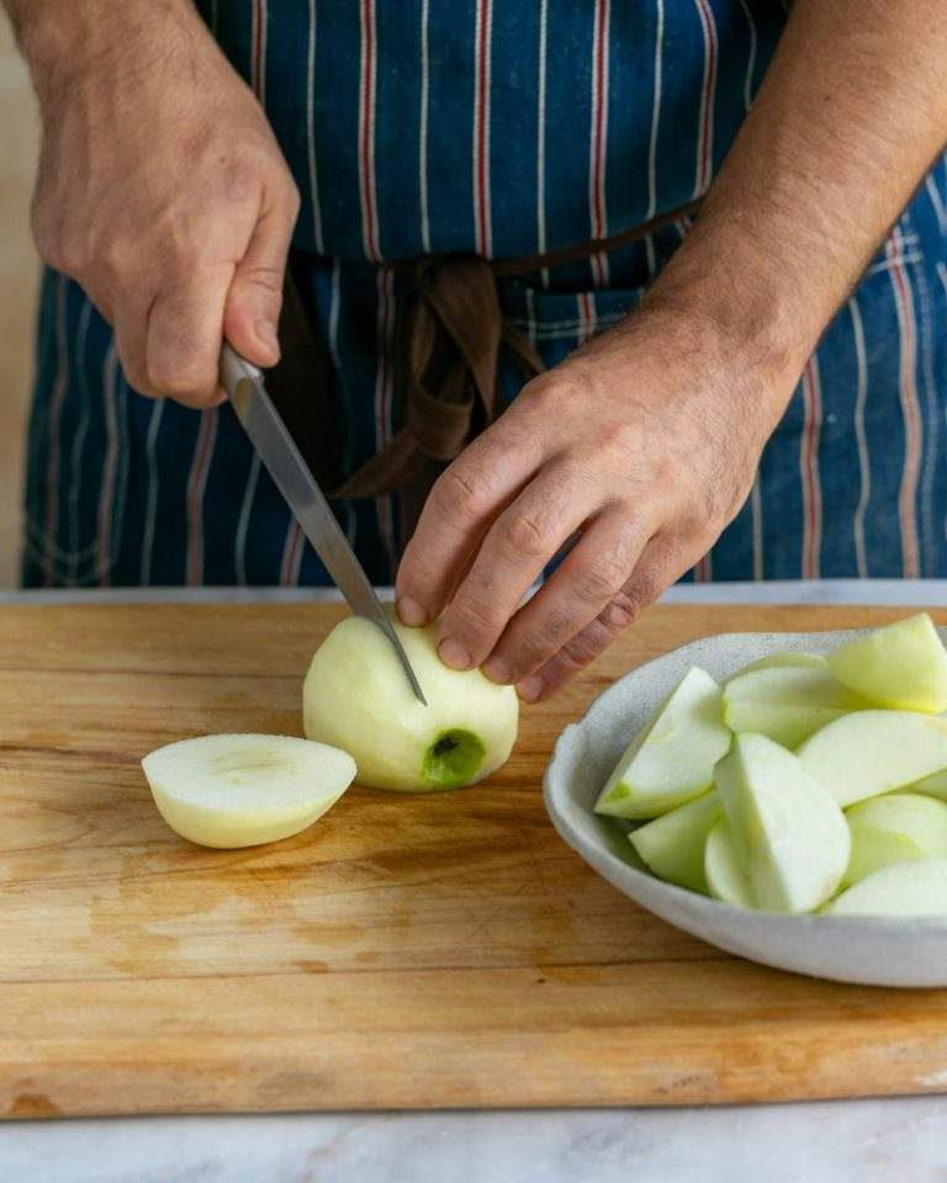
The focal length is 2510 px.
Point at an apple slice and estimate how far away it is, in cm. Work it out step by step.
Location: (245, 786)
Opposite edges: (152, 791), (354, 776)
Span in the image = √((354 - 152)² + (791 - 776)²) = 203 px
Physical span ≈ 6.4 cm
Distance from the camera = focal length · physical span / span in the image = 2510 · 6.4 / 203 = 79.1 cm
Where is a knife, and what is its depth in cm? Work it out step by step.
Location: (305, 495)
Opposite edges: (223, 345), (426, 705)
Span in the image = √((426 - 223)² + (705 - 345)²) = 413 px
Physical span ≈ 14.3 cm
Distance from the camera = focal length · physical span / span in the image = 2510 · 14.3 / 413 = 86.9 cm
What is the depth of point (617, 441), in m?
0.81
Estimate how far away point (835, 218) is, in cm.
89.0
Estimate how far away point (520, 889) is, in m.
0.78
